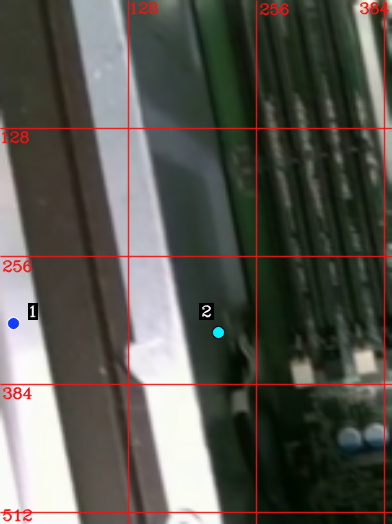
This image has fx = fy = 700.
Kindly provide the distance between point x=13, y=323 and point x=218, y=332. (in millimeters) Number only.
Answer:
119
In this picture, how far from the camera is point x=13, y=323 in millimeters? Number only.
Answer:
288
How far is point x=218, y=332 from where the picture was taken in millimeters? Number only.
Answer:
199
